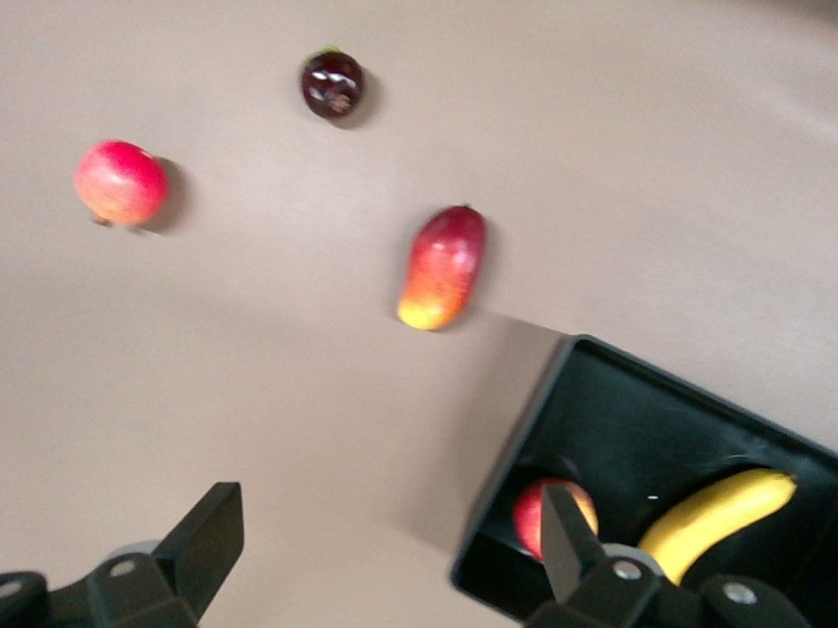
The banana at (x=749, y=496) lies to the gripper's right.
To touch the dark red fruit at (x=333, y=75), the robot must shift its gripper 7.2 centimeters to the left, 25.7 centimeters up and 31.7 centimeters forward.
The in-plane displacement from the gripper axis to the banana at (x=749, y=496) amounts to 30.0 centimeters to the right and 12.0 centimeters down.
